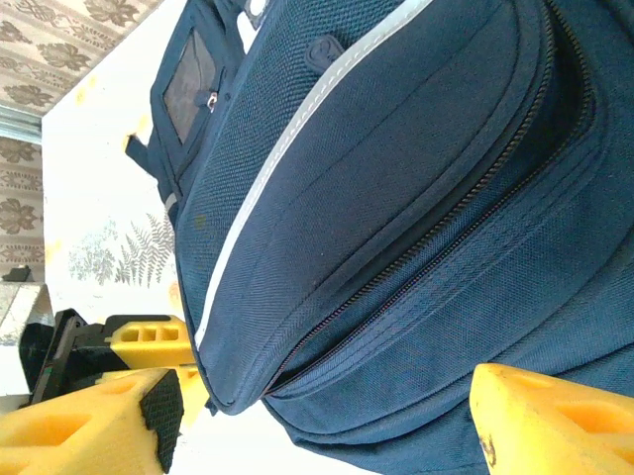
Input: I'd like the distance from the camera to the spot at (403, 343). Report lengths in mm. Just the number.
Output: 151
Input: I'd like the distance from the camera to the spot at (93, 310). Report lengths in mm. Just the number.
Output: 546
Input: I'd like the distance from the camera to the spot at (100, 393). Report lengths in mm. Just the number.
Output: 77
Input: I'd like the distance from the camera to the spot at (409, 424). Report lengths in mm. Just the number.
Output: 176
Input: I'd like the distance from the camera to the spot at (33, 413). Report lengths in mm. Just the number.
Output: 69
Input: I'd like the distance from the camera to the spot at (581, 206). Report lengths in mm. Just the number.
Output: 117
